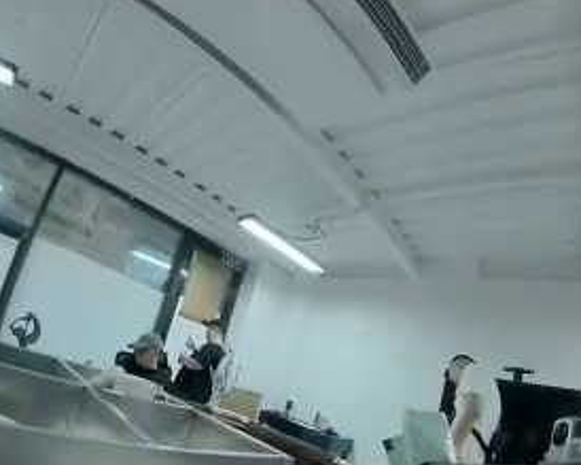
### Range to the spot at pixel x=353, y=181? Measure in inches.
Approximately 103.8in.

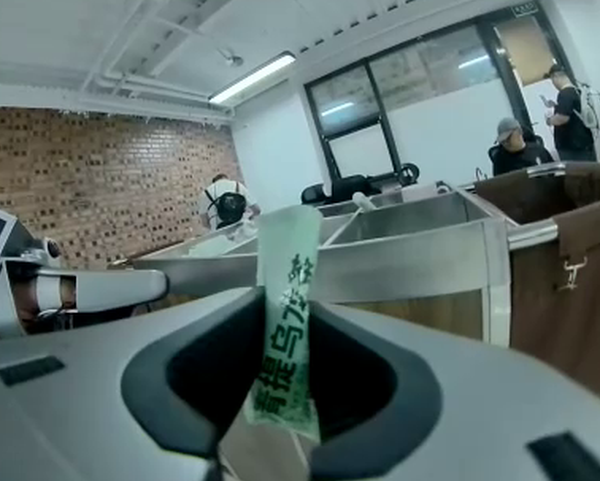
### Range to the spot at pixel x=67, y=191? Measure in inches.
Approximately 62.5in.

